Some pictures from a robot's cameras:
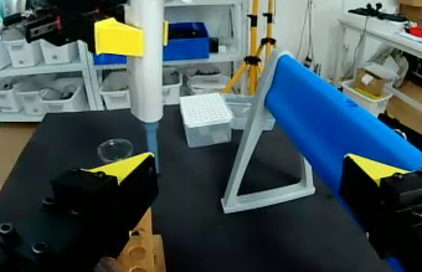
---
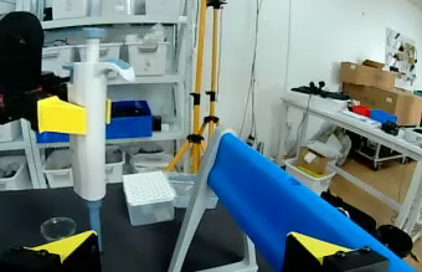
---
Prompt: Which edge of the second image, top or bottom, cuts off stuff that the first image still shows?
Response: Bottom

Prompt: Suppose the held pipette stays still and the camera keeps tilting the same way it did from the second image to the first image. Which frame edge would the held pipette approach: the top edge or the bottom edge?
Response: The top edge

